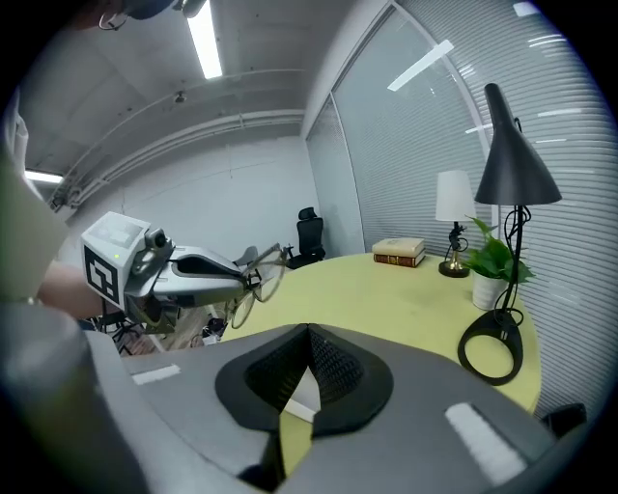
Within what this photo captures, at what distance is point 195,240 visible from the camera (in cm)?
216.4

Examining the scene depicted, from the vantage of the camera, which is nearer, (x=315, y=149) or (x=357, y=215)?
(x=357, y=215)

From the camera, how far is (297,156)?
2354 millimetres

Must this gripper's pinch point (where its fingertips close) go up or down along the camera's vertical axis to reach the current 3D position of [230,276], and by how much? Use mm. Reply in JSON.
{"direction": "up", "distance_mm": 20}

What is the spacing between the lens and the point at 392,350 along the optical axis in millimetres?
67

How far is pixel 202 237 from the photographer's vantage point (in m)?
2.19

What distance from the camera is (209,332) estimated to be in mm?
1068

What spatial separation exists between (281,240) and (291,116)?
2137 mm

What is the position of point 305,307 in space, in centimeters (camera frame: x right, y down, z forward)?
(-1.3, 19.5, 47.0)

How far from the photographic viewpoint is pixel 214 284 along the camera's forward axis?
143 mm

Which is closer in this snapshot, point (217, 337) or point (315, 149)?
point (217, 337)

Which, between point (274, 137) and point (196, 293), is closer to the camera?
point (196, 293)

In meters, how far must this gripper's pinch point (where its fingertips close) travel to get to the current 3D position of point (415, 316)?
0.36

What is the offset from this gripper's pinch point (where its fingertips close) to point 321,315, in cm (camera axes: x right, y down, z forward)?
(4.2, 14.5, 30.8)

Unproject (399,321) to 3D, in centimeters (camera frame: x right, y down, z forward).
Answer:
(22.6, 18.3, 31.2)

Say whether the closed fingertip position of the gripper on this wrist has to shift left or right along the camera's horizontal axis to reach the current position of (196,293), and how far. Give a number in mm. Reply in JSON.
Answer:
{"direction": "left", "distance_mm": 112}

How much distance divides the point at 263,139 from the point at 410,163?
253.7 cm

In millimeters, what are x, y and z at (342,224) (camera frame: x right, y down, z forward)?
(421, -320, 1836)

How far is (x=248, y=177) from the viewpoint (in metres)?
2.25

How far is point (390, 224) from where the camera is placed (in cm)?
104.6

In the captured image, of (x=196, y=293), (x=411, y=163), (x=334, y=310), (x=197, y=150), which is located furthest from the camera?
(x=197, y=150)

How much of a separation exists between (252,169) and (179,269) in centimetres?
265.3

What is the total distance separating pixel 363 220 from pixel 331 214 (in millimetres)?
758

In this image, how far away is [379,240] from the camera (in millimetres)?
1223

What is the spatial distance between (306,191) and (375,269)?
7.049 feet

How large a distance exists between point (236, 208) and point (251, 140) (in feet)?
4.25

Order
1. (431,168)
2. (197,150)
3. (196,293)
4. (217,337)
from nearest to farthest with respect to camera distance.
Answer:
(196,293) < (431,168) < (217,337) < (197,150)
